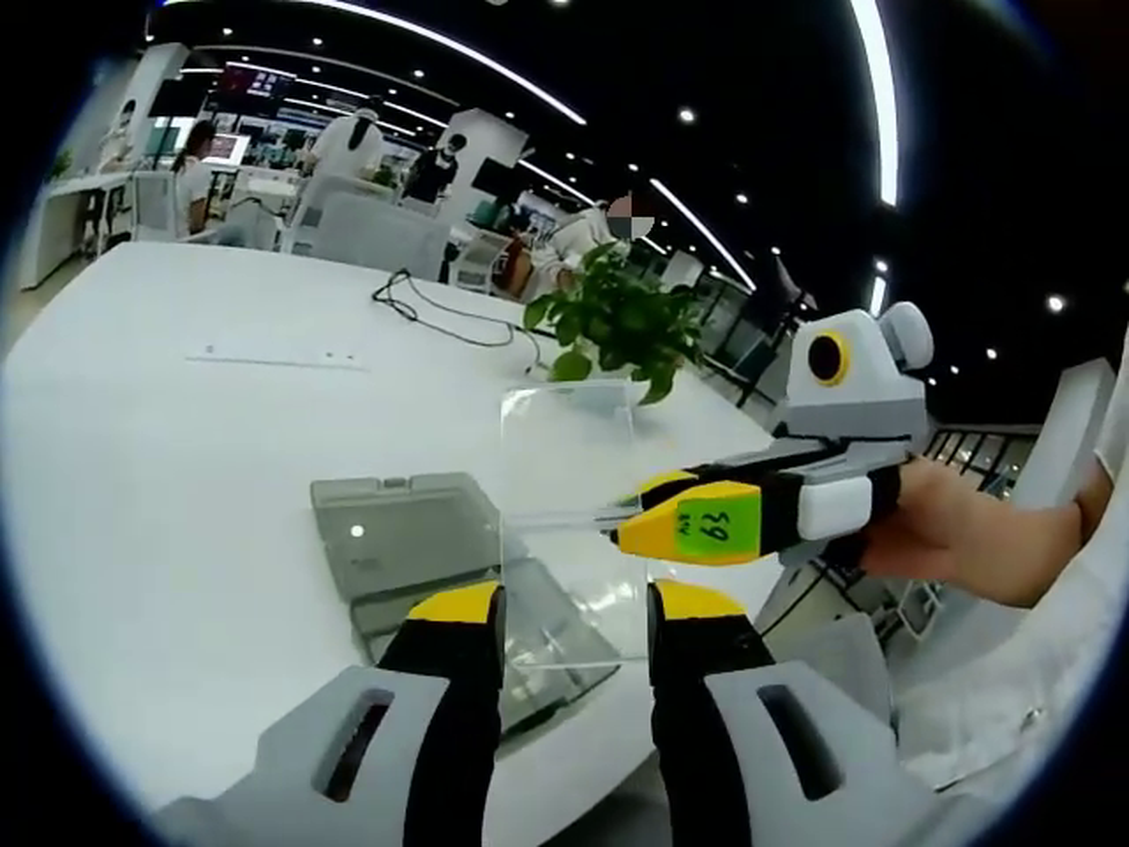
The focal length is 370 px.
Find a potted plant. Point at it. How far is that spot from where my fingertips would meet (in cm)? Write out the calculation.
Where the fingertips would meet: at (583, 595), depth ≈ 11.6 cm
Potted plant: at (621, 327), depth ≈ 63.8 cm
Forward = object depth − fingertip depth = 63.8 − 11.6 = 52.2 cm
Right of the fingertips ≈ 8.3 cm
Down from the fingertips ≈ -22.5 cm
Distance = √(forward² + right² + down²) = √(52.2² + 8.3² + (-22.5)²) = 57.4 cm
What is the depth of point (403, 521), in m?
0.280
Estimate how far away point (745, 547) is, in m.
0.108
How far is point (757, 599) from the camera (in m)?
0.446
